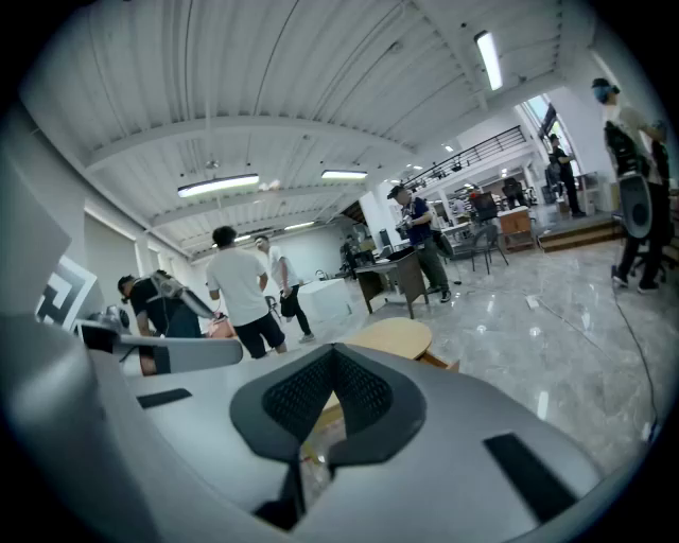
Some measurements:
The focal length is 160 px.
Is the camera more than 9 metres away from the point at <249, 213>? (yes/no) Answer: no
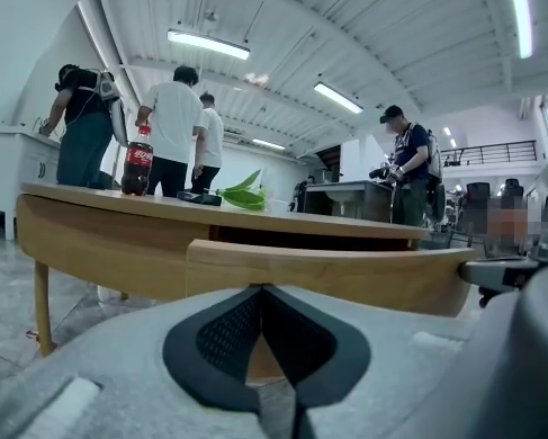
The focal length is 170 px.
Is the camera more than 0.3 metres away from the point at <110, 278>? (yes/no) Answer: no
